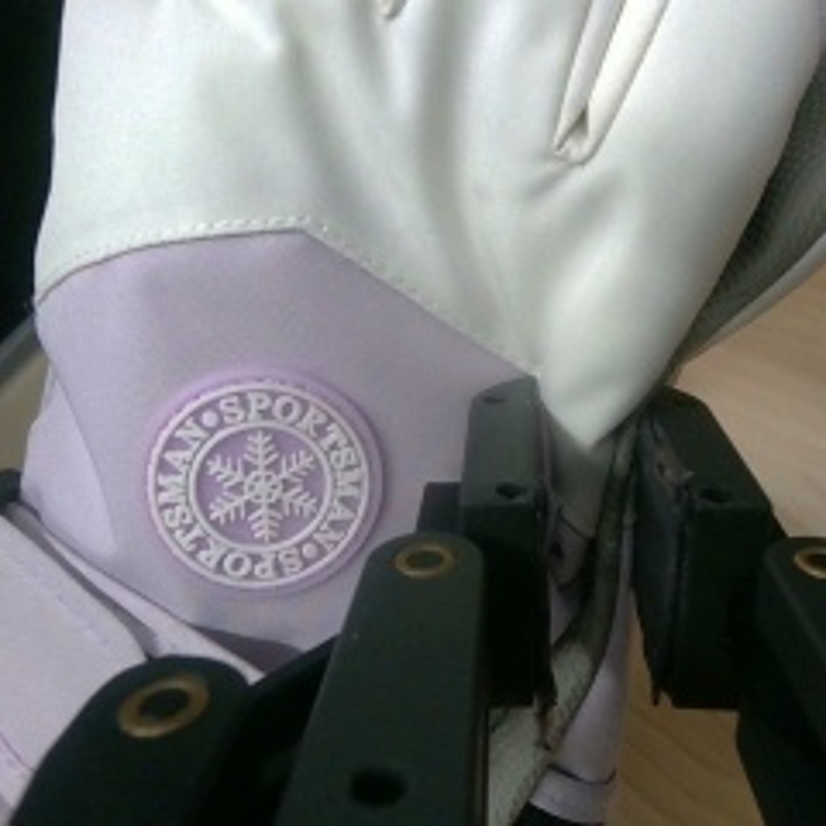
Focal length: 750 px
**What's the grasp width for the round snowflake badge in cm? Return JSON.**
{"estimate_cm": 2.8}

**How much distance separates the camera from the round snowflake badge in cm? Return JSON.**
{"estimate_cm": 9.3}

